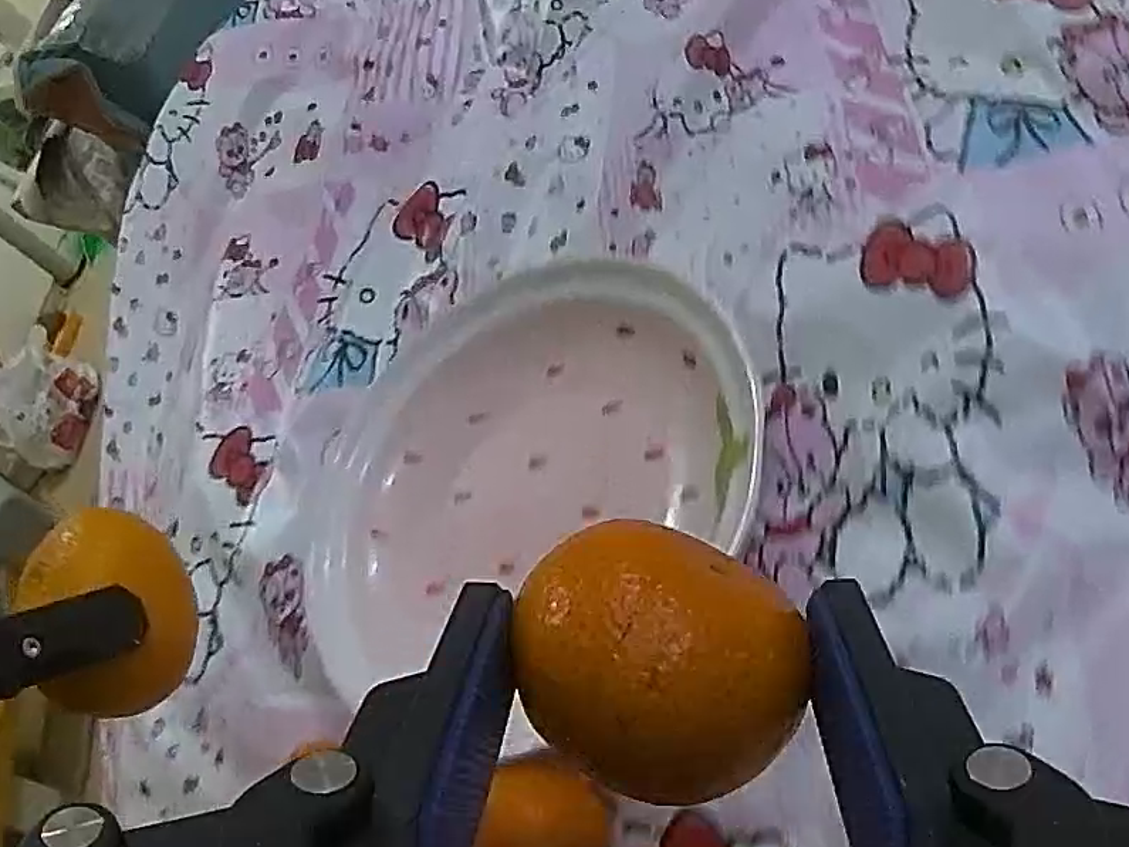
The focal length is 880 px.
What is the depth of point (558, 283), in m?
0.356
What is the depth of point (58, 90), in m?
0.483
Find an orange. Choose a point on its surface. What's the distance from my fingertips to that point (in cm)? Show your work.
Where the fingertips would meet: at (668, 627), depth ≈ 12.9 cm
Orange: at (658, 657), depth ≈ 10.9 cm
Ahead = object depth − fingertip depth = 10.9 − 12.9 = -2.0 cm
Right of the fingertips ≈ -0.1 cm
Down from the fingertips ≈ -0.2 cm
Straight-line distance = √(ahead² + right² + down²) = √((-2.0)² + (-0.1)² + (-0.2)²) = 2.0 cm
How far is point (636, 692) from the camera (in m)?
0.106
